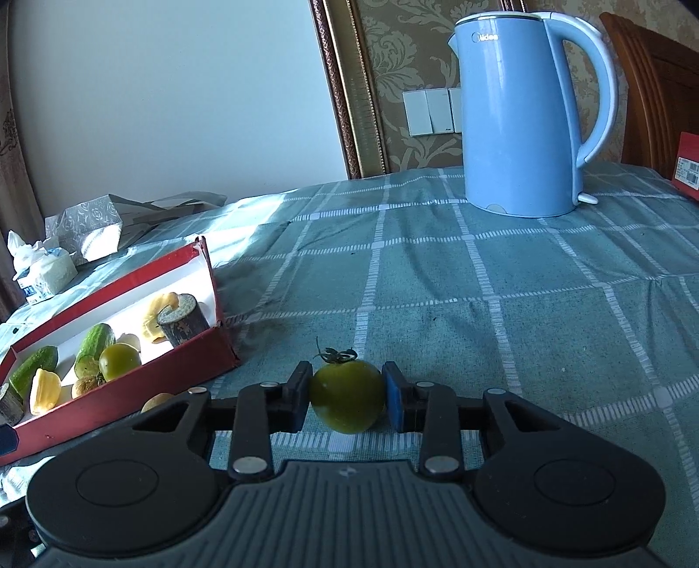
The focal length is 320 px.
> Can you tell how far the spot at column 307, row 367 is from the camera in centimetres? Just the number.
12.6
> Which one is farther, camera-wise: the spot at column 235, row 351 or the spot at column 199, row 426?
spot at column 235, row 351
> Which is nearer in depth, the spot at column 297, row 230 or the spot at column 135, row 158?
spot at column 297, row 230
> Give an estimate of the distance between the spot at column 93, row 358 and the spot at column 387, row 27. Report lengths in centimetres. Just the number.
65.3
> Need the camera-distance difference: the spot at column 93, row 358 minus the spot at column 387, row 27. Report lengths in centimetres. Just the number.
-26.0
